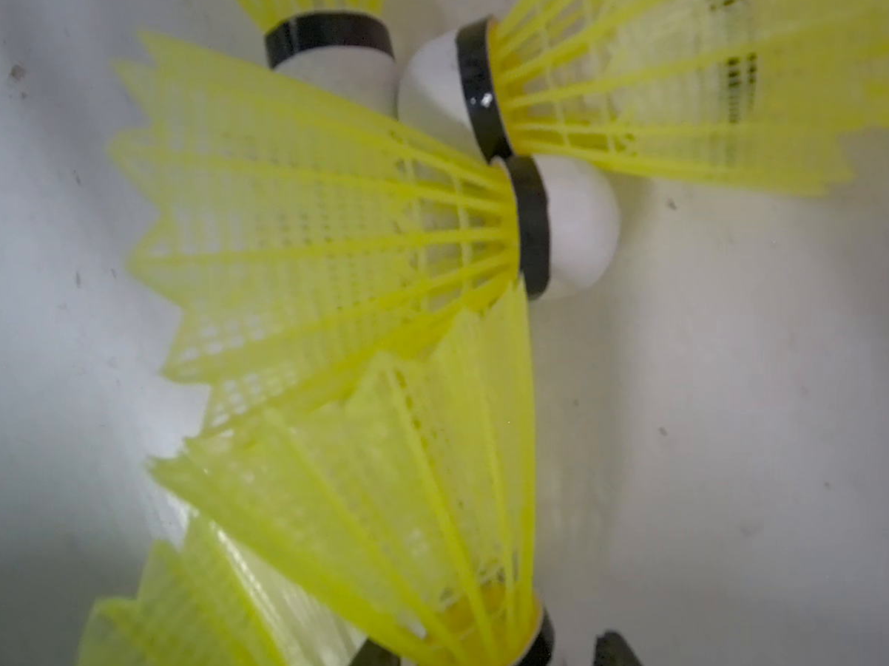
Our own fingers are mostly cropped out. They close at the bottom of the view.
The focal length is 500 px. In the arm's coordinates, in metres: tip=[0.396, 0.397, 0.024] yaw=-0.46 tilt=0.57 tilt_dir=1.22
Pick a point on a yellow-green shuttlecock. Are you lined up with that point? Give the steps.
Yellow-green shuttlecock: at (684, 58)
Spot straight below the gripper: (488, 634)
Error right in the picture ≈ 0.034 m
Error up in the picture ≈ 0.098 m
Picture right, in the arm's axes = (cos(yaw), sin(yaw)) = (cos(-0.46), sin(-0.46)) = (0.896, -0.444)
Picture up, in the arm's axes = (-sin(yaw), cos(yaw)) = (0.444, 0.896)
Move = error right · picture right + error up · picture up = 0.034 · (0.896, -0.444) + 0.098 · (0.444, 0.896) = (0.074, 0.073) m
New position = tip + move = (0.396, 0.397) + (0.074, 0.073) = (0.470, 0.470) m
Distance to move = √(0.074² + 0.073²) = 0.104 m
Lined up (within 0.02 m)? 0.104 ≥ 0.02, so no
